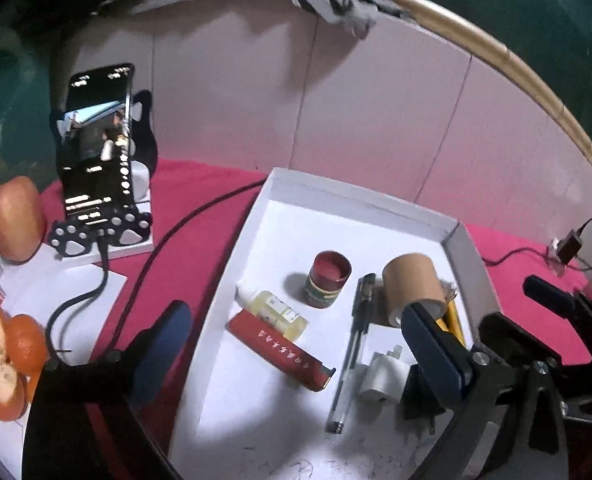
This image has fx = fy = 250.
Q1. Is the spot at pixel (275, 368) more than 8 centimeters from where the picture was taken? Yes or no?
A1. yes

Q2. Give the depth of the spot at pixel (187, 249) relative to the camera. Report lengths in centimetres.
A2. 21.7

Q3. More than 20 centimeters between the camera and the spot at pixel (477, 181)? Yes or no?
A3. yes

